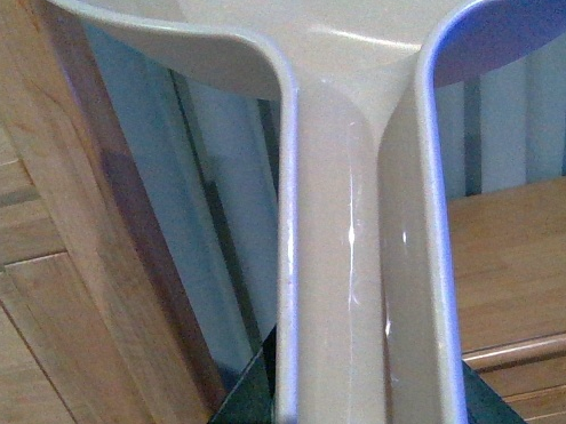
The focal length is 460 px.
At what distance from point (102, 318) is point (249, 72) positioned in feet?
1.179

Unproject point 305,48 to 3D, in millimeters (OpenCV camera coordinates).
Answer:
(9, -60, 170)

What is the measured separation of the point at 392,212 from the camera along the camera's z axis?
88mm

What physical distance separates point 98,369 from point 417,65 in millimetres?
441

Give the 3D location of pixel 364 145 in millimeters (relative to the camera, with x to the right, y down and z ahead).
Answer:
(18, -15, 102)

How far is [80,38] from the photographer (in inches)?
14.10

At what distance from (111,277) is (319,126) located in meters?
0.338

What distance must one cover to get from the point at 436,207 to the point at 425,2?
0.125 metres

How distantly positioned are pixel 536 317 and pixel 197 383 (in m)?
0.388

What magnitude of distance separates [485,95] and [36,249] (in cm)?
70.0

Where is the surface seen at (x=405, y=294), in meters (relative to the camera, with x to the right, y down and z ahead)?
(0.022, 0.015, 0.079)

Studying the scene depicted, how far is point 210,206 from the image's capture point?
0.853m

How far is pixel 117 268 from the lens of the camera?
0.385 m

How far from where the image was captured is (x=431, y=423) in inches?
2.58

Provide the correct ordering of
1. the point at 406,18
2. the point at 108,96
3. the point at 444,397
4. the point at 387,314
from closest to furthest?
the point at 444,397 → the point at 387,314 → the point at 406,18 → the point at 108,96

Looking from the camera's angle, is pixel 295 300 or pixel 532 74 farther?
pixel 532 74

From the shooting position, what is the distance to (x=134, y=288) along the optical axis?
0.392 m

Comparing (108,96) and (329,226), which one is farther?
(108,96)

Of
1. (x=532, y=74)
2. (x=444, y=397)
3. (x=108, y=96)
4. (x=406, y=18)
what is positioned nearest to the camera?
(x=444, y=397)

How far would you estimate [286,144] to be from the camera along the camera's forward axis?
8.3 cm

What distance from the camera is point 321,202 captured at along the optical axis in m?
0.091

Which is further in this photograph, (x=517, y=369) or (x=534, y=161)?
(x=534, y=161)

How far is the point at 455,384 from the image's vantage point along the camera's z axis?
0.209ft
